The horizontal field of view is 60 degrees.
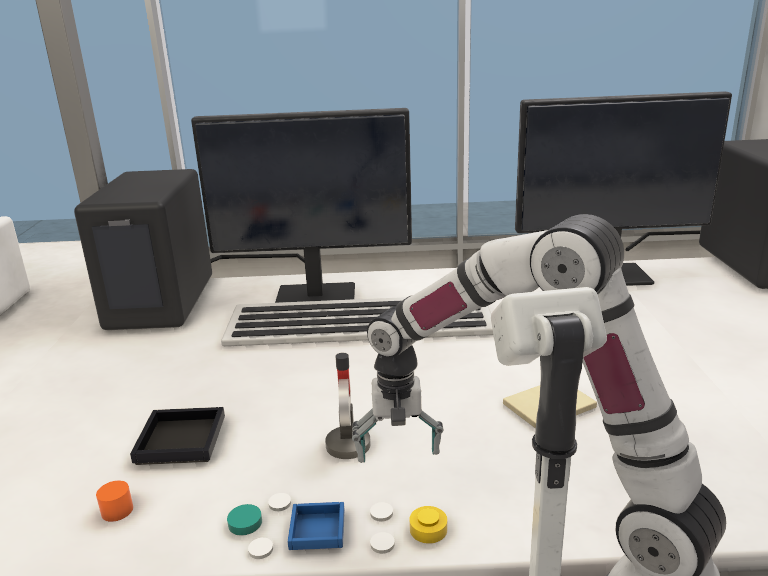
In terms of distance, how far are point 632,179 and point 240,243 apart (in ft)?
4.152

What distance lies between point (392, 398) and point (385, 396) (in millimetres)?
13

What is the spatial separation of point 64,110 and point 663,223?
6.269ft

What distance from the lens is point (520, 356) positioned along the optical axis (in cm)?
73.1

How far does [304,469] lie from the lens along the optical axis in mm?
1416

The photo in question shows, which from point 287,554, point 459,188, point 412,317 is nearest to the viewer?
point 412,317

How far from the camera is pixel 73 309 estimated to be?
2222 millimetres

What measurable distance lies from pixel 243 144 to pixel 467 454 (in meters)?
1.136

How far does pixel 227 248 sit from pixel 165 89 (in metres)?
1.855

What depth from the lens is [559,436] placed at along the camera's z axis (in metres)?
0.746

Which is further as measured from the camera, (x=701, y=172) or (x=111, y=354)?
(x=701, y=172)

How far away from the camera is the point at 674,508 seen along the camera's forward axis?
86.1cm

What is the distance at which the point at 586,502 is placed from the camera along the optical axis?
1.294 metres

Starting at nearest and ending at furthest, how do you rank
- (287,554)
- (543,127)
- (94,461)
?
(287,554) < (94,461) < (543,127)

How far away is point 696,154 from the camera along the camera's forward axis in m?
2.115

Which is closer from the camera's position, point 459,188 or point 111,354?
point 111,354

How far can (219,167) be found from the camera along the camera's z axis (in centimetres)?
202.7

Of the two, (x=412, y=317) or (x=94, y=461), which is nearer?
(x=412, y=317)

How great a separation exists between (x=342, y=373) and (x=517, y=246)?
61.9 centimetres

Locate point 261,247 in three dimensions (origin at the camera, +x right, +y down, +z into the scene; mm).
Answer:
(-389, -129, 2130)

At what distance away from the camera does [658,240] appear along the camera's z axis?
397.0 centimetres

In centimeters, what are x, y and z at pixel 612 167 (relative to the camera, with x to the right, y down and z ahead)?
(72.4, -38.2, 212.5)

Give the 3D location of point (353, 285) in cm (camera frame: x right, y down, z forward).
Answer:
(-10.4, -0.9, 228.6)
